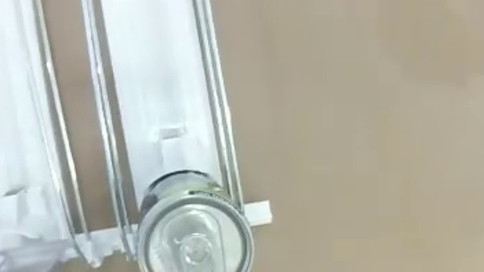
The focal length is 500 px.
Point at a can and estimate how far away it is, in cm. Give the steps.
Position in the image: (193, 235)
Opposite edges: (138, 238), (251, 238)
Span in pixels = 251 - 138 = 113 px
True span ~ 5.3 cm
Depth = focal length * true span / span in pixels = 500 * 5.3 / 113 = 23.5 cm
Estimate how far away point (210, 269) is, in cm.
23.5
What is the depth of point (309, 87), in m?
0.369
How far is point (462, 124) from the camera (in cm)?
37.8
